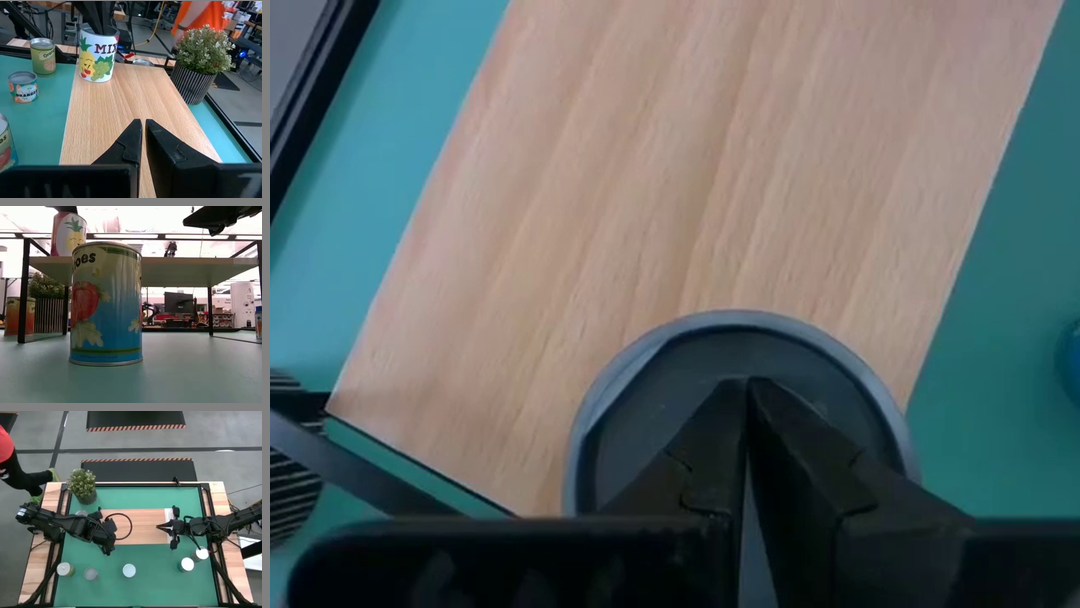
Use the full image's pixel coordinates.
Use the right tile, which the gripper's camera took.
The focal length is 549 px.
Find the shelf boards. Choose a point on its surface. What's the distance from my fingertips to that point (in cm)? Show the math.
Where the fingertips would meet: at (746, 405), depth ≈ 11.0 cm
Shelf boards: at (710, 186), depth ≈ 18.6 cm
Ahead = object depth − fingertip depth = 18.6 − 11.0 = 7.6 cm
Right of the fingertips ≈ -0.6 cm
Down from the fingertips ≈ -6.1 cm
Total distance = √(ahead² + right² + down²) = √(7.6² + (-0.6)² + (-6.1)²) = 9.8 cm
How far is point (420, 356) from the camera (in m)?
0.198
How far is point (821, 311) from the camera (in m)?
0.175
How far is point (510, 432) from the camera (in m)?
0.189
